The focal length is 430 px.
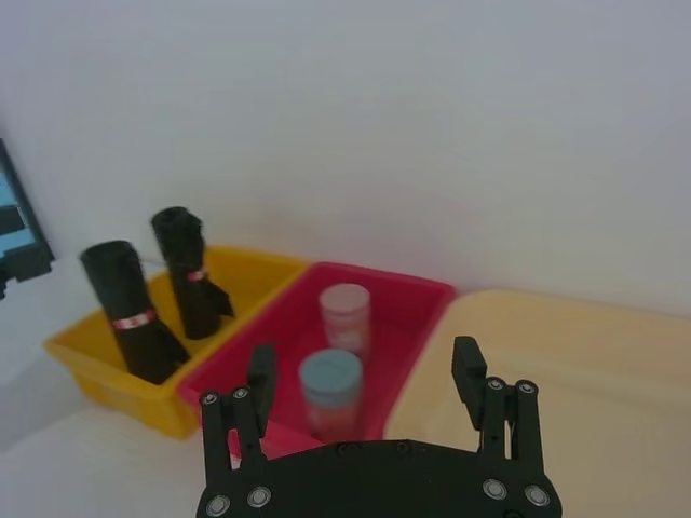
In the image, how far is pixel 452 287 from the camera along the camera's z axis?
46.0 centimetres

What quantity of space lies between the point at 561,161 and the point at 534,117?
4.5 cm

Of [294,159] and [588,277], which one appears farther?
[294,159]

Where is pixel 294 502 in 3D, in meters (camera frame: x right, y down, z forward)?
(-0.012, 0.056, 0.097)

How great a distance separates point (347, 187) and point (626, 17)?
284 millimetres

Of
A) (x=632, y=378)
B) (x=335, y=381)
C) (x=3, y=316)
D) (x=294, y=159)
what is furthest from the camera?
(x=3, y=316)

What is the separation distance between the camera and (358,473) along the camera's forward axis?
104 millimetres

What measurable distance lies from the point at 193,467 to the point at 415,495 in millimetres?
337

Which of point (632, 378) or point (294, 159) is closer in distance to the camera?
point (632, 378)

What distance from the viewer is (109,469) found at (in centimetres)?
37.5

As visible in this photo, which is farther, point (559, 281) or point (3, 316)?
point (3, 316)

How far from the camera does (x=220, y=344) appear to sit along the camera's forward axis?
1.317 ft

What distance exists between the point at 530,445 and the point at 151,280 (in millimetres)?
500

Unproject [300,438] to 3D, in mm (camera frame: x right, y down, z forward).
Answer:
(-33, 128, 301)

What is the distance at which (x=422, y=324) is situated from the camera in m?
0.49

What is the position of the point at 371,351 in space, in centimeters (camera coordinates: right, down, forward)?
(2.7, 10.3, 47.4)

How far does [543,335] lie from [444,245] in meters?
0.13

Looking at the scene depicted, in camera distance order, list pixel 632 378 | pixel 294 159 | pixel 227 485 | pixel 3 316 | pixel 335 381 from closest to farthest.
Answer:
pixel 227 485 → pixel 335 381 → pixel 632 378 → pixel 294 159 → pixel 3 316

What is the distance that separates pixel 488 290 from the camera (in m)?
0.43

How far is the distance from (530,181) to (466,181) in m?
0.06

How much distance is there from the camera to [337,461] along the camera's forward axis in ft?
0.35

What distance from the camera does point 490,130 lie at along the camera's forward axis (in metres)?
0.38

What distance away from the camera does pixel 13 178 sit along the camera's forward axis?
2.553ft
